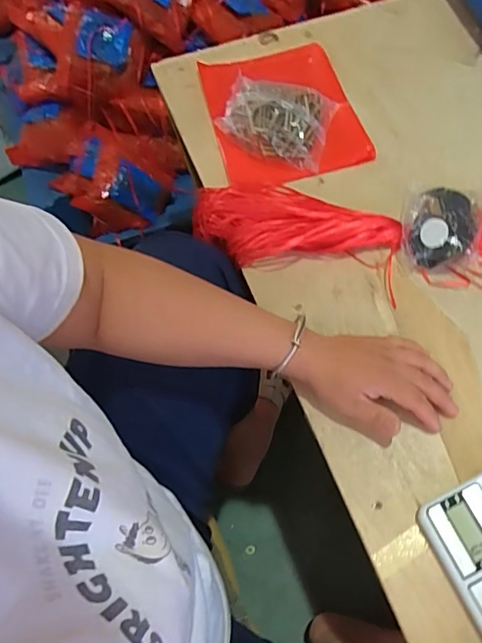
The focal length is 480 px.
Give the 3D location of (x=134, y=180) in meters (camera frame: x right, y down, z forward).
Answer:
(-0.163, -0.220, 0.981)

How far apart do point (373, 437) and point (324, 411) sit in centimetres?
5.6

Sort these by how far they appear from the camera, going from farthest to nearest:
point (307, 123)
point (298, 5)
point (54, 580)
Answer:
point (298, 5)
point (307, 123)
point (54, 580)

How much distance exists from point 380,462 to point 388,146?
409 millimetres

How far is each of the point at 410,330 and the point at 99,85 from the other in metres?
0.736

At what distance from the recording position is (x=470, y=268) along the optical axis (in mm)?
520

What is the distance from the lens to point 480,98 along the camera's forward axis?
25.31 inches

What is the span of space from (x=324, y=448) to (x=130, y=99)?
2.475 feet

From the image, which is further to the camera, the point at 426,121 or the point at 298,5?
the point at 298,5

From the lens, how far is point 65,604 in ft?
0.787

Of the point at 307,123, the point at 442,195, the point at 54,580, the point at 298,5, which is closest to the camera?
the point at 54,580

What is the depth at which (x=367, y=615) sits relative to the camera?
650 millimetres

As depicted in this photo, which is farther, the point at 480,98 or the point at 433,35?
the point at 433,35

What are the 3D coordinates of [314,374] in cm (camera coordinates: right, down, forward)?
(7.3, 5.5, 44.5)

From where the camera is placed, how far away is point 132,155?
986 mm

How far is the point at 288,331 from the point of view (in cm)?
45.5

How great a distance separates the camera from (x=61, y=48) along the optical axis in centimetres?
100.1

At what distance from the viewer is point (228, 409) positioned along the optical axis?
556mm

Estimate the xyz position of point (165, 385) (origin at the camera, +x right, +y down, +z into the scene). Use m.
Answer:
(-0.071, 0.077, 0.526)

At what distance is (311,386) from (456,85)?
18.28 inches

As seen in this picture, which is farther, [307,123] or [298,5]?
[298,5]

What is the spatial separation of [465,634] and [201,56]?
75.3cm

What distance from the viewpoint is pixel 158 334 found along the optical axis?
1.513ft
